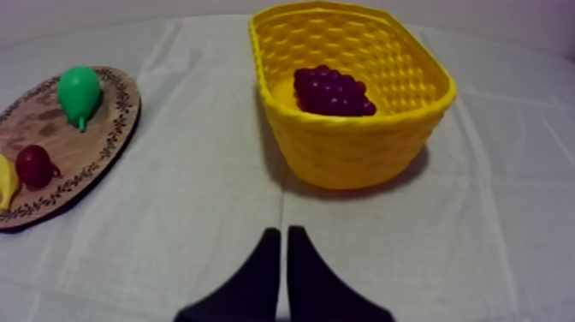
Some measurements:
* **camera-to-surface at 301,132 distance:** 246mm
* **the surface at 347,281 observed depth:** 258mm
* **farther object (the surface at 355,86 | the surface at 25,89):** the surface at 25,89
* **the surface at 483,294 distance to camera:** 245mm
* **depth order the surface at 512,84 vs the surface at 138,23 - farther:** the surface at 138,23
